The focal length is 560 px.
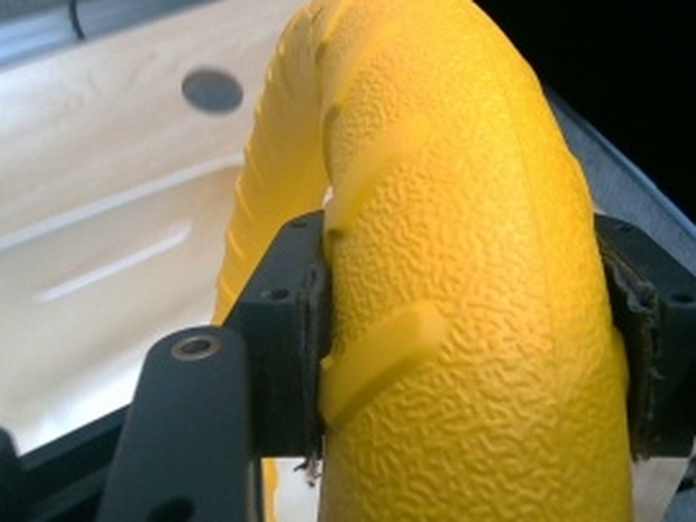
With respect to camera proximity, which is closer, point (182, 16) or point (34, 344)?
point (34, 344)

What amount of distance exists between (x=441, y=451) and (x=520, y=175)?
0.040m

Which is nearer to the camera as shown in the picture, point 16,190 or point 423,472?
point 423,472

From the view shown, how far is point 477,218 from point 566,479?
36 mm

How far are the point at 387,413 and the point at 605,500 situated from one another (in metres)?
0.030

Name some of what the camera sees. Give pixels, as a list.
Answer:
- ring [474,328]

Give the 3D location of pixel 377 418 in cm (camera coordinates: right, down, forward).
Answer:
(0.4, 2.1, 7.4)

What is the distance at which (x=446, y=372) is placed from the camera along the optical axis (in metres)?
0.072

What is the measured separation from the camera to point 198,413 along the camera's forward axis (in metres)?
0.066

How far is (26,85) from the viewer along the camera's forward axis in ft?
1.453

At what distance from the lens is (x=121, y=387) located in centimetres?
36.3

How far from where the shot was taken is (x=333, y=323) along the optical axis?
8.6 centimetres

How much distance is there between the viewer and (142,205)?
273mm

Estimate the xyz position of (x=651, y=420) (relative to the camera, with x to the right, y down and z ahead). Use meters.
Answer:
(0.045, 0.024, 0.076)

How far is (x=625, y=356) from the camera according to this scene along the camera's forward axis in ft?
0.260

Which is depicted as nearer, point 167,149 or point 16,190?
point 16,190

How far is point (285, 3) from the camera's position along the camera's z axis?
0.556 metres

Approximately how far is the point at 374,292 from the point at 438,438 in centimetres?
2.2
